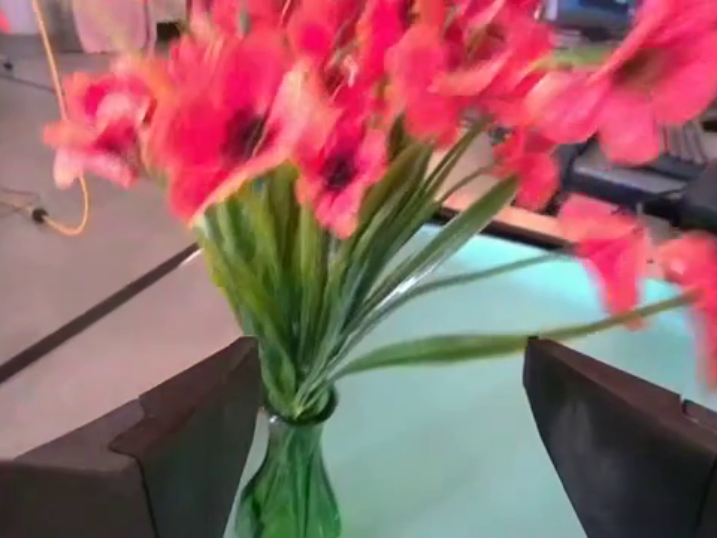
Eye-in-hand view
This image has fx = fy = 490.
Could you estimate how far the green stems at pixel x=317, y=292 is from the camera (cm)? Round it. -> Maybe 18 centimetres.
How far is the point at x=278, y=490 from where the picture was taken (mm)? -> Somewhere near 247 millimetres.
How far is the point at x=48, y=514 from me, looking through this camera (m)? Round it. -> The camera is 0.04 metres from the point at x=48, y=514.
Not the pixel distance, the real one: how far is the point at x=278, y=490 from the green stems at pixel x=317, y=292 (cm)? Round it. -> approx 13 centimetres
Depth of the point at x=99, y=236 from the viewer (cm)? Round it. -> Roughly 208 centimetres from the viewpoint.
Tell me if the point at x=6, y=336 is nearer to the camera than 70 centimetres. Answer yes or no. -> no
